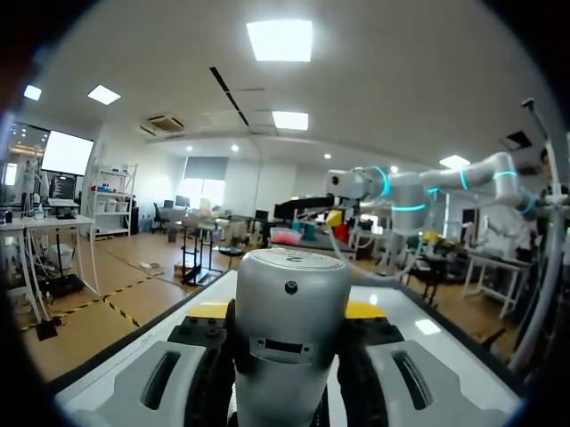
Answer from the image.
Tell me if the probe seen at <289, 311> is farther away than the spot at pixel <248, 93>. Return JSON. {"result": false}
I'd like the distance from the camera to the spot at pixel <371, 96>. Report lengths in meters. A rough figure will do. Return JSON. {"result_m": 1.90}
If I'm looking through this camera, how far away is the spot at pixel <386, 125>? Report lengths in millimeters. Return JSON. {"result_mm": 2529}
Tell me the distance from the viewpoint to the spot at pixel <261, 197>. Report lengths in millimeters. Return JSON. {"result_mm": 5007}
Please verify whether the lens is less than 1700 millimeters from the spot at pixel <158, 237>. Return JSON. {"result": false}
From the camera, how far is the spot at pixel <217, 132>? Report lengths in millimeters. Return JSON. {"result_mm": 3695}
